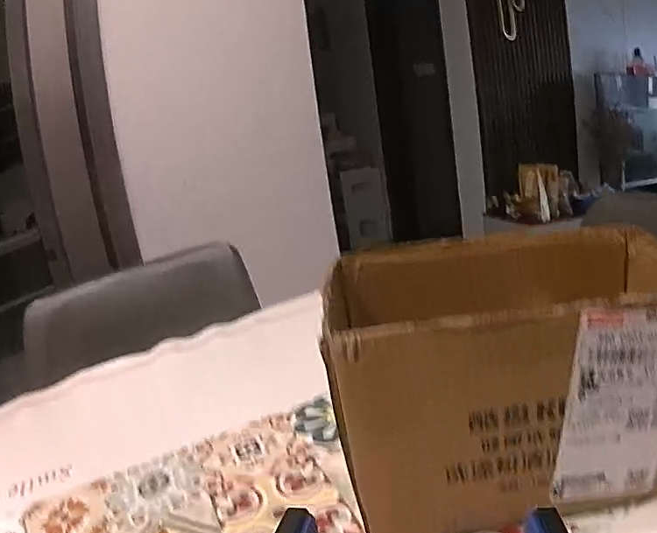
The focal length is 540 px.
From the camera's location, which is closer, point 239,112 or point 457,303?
point 457,303

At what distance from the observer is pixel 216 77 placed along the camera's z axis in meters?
1.46

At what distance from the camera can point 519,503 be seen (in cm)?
28.5

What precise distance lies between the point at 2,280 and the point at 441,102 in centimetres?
288.4

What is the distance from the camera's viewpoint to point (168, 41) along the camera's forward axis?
138.8 centimetres

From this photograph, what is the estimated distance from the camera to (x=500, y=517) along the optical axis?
0.29 meters

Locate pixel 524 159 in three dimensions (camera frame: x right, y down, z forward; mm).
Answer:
(1023, -611, 2751)

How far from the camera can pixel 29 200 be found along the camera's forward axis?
3227mm

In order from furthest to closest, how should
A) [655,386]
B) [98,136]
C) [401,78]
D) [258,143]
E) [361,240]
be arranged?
[361,240], [401,78], [258,143], [98,136], [655,386]

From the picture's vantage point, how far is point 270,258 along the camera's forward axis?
1616mm

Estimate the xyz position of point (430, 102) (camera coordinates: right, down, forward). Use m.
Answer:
(0.571, -1.001, 3.108)

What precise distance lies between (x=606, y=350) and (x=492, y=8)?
8.984 ft

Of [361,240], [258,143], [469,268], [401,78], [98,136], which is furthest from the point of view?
[361,240]

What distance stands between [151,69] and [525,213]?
6.089ft

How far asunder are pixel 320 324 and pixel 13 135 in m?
3.37

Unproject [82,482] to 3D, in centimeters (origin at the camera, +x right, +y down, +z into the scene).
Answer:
(-24.0, 18.7, 44.2)

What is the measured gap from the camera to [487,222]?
8.957 ft

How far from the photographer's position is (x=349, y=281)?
0.40 meters

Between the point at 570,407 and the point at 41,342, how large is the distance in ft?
2.38

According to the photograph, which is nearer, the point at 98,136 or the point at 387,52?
the point at 98,136

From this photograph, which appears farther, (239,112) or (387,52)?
(387,52)

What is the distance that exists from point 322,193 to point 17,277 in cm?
244.9

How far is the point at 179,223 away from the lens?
1.51 meters
